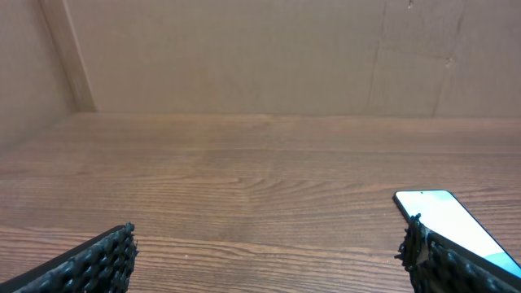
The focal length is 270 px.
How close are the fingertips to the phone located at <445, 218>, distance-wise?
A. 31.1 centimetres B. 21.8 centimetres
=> A.
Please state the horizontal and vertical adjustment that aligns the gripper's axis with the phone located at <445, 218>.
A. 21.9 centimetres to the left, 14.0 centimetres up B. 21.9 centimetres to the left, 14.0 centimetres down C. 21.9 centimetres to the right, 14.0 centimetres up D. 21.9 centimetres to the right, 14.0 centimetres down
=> D.
